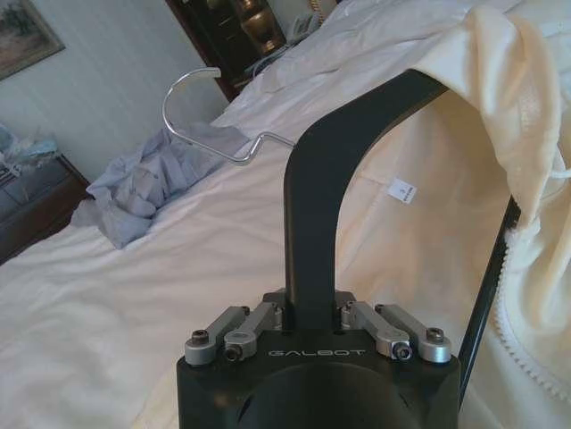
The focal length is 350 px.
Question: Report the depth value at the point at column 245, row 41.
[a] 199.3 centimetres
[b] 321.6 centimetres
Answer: [b]

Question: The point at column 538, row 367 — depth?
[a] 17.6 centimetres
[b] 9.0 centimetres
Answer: [a]

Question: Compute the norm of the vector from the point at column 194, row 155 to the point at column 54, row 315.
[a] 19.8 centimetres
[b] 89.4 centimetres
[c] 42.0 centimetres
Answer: [c]

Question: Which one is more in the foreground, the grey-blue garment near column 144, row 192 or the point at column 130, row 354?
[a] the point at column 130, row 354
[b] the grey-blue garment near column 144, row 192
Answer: [a]

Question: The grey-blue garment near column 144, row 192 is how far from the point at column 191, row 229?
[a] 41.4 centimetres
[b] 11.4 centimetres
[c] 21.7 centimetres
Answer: [c]

